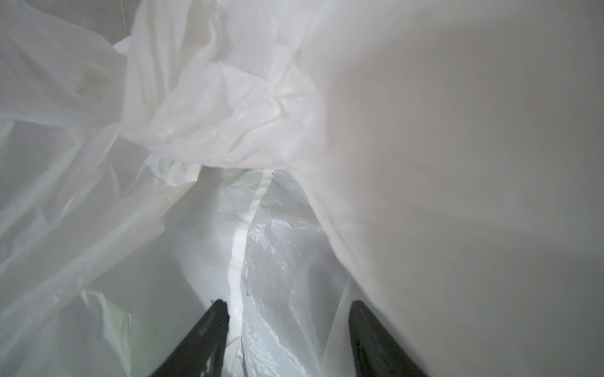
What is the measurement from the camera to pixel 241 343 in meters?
0.18

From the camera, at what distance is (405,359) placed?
0.202 ft

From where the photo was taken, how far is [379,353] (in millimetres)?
66

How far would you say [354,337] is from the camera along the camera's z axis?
8.8 centimetres

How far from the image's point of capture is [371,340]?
7.2cm

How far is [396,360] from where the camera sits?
6.1 centimetres

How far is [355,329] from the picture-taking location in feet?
0.28
